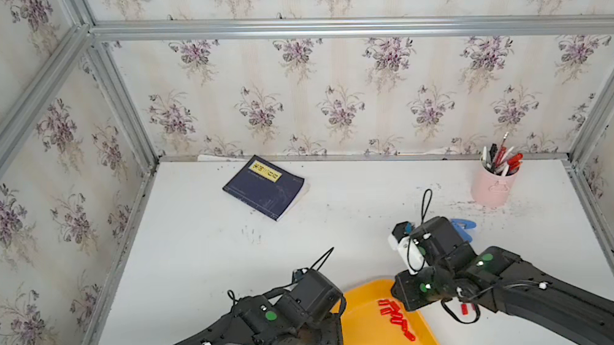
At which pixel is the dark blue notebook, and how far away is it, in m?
(274, 190), 1.141 m
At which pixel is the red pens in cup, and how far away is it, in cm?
(500, 159), 108.6 cm
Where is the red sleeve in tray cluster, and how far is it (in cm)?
(388, 307), 94.4 cm
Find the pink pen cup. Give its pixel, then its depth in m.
(489, 191), 1.076 m
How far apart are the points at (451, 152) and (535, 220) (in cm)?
30.2
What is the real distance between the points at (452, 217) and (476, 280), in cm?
50.7
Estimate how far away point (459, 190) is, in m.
1.165
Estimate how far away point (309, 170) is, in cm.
120.7
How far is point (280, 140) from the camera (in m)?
1.226
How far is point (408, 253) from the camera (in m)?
0.745
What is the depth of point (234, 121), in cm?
117.0
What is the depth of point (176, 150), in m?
1.248
